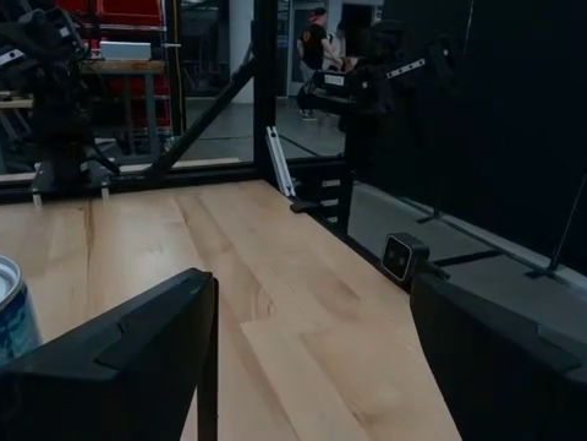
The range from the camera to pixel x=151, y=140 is 130.6 inches.
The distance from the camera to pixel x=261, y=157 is 32.2 inches.
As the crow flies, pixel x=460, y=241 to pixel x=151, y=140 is 99.5 inches.
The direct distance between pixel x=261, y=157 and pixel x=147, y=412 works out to 30.4 inches.
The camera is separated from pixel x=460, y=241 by 98.9 inches.
